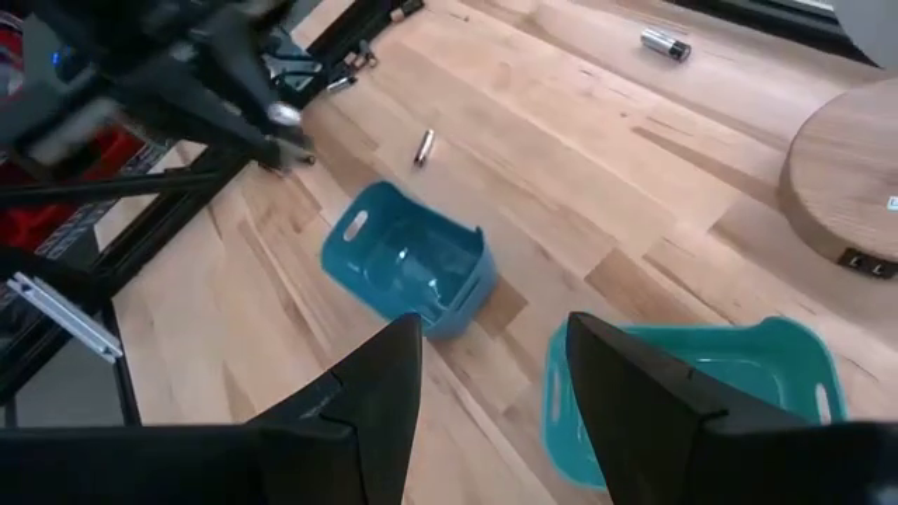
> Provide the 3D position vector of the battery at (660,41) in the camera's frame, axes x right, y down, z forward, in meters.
(0.192, -0.202, 0.432)
